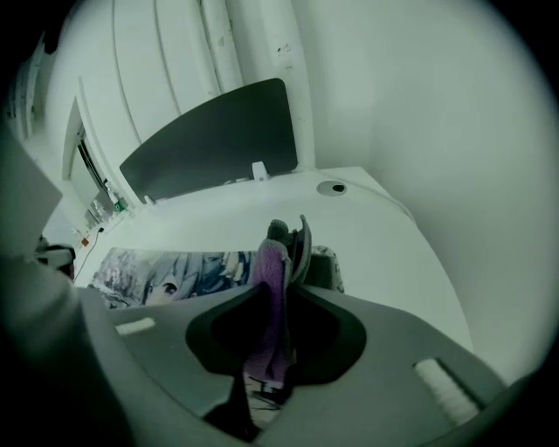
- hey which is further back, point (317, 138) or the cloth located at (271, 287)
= point (317, 138)
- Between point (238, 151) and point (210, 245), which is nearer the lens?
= point (210, 245)
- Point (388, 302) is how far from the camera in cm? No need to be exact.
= 10
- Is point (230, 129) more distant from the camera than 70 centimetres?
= no
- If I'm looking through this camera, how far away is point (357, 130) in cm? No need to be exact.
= 34
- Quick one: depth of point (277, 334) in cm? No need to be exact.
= 9
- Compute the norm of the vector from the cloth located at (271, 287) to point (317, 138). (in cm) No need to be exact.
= 44
